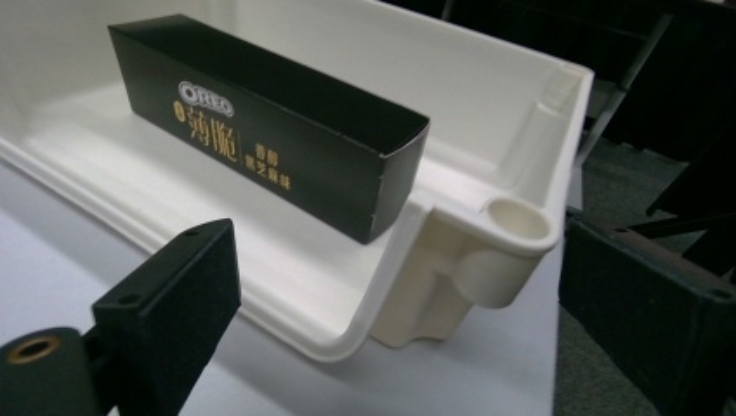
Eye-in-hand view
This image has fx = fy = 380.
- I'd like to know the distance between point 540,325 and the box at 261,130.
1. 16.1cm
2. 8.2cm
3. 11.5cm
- 1.
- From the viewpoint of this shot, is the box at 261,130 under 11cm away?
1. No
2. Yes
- 1.
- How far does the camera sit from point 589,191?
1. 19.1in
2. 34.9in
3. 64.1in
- 3.
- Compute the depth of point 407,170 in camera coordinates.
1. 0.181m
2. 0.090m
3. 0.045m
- 1.
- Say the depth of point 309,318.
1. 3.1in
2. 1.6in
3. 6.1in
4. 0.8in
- 3.
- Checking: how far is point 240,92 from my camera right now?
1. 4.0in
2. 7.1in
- 2.
